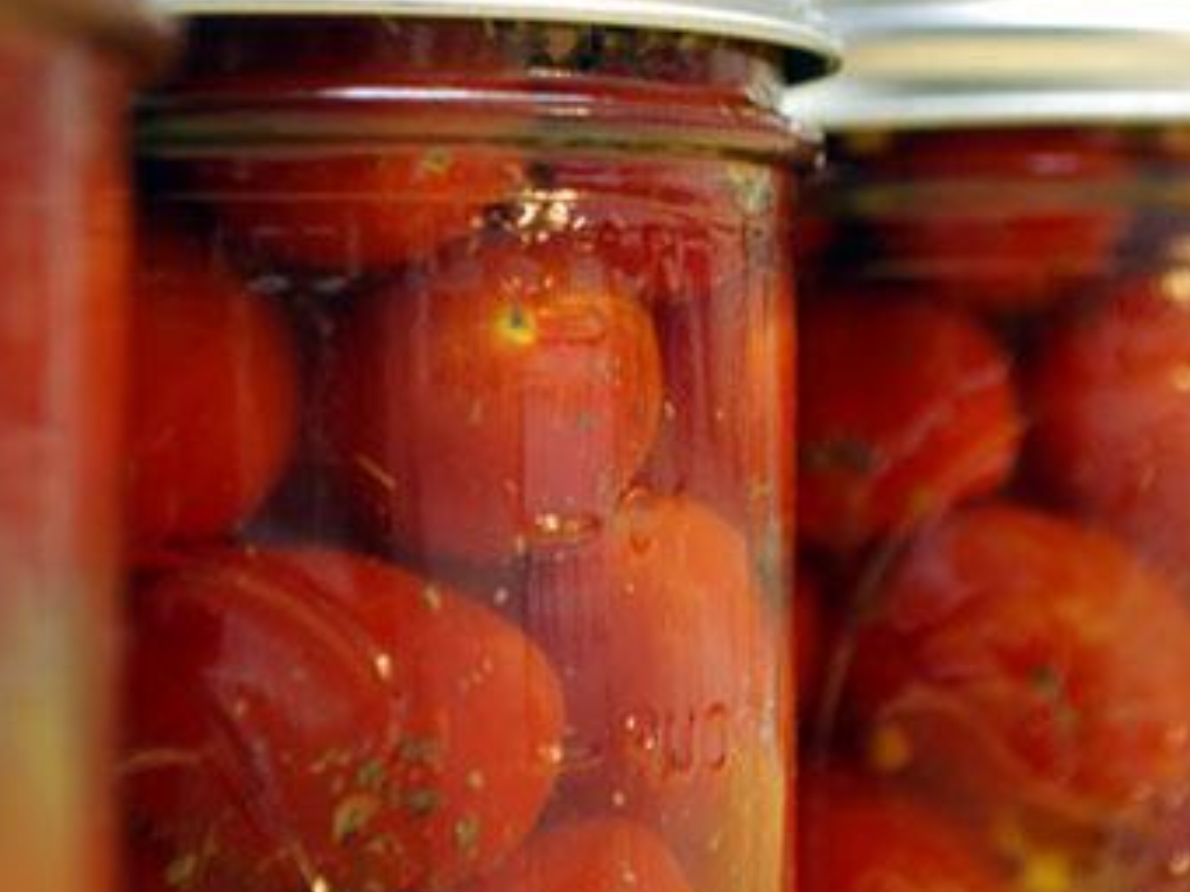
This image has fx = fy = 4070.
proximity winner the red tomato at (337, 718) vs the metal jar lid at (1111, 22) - the red tomato
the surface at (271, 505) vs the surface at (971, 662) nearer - the surface at (271, 505)
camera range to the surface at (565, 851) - 48.0 cm
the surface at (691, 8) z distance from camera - 48.3 cm
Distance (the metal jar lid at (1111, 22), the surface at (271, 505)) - 15.4 cm
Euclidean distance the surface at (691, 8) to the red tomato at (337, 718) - 9.4 cm
